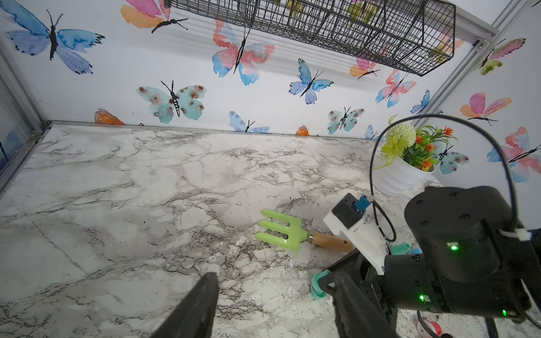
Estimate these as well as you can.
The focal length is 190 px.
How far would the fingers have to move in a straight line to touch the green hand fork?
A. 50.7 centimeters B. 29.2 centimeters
B.
